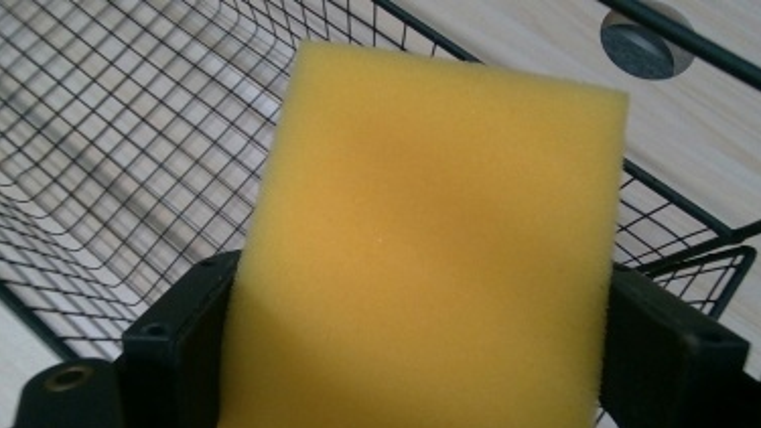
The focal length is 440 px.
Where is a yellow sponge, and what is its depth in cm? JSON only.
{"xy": [412, 341], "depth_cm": 7.7}
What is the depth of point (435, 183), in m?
0.080
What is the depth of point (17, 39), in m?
0.237
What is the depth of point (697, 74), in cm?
22.1
